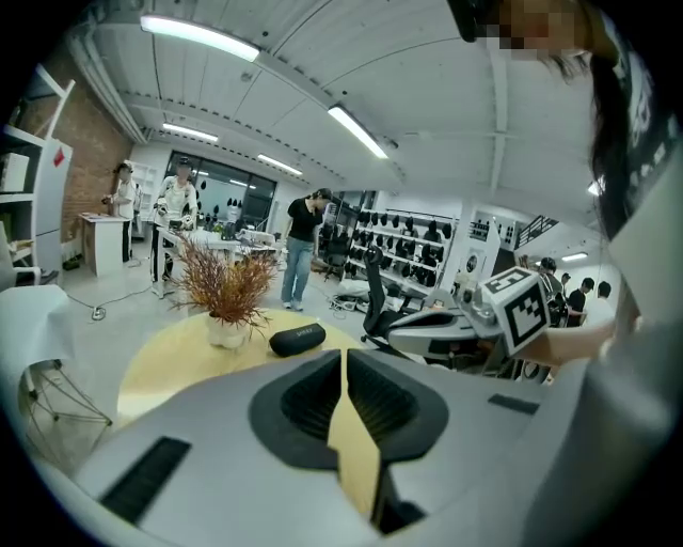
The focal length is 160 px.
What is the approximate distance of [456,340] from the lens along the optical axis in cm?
14.4

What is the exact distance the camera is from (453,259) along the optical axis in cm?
262.8

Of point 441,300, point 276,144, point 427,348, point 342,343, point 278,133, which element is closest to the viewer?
point 427,348

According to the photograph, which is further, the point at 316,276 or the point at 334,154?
the point at 316,276

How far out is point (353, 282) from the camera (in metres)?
3.124

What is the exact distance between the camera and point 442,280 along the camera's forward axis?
108.08 inches

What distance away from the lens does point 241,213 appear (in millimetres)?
4311

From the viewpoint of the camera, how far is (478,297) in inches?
6.71

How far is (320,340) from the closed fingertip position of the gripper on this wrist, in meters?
0.357

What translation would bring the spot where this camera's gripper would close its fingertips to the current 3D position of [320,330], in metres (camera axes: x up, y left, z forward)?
(-0.116, 0.069, 0.327)

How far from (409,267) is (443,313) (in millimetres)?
2789

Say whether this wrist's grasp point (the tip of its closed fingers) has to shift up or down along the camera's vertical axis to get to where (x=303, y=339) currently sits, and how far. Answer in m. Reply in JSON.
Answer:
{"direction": "down", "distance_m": 0.120}

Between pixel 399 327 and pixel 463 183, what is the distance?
3.733 m

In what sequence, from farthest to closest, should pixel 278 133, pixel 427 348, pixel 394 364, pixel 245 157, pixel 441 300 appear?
pixel 245 157 → pixel 278 133 → pixel 441 300 → pixel 427 348 → pixel 394 364

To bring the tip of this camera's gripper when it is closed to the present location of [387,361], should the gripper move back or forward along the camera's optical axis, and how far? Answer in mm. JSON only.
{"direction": "back", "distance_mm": 25}

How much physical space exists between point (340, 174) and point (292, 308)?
3.780m

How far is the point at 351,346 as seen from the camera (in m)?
0.479

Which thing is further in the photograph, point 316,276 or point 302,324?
point 316,276

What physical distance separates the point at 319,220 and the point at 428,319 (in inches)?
71.54

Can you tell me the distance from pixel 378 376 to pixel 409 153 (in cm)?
328.2

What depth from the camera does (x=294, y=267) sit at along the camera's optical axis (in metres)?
1.994

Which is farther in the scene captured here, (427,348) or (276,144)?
(276,144)

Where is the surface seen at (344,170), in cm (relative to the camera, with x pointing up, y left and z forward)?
(259.6, -4.7, 375.4)

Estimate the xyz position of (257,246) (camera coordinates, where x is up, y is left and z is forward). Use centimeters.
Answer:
(35.3, 121.0, 213.2)

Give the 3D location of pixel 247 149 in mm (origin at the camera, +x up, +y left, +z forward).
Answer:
(3106, 2424, 3153)

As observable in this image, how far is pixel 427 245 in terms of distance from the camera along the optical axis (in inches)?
99.27

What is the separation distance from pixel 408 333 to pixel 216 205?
18.089ft
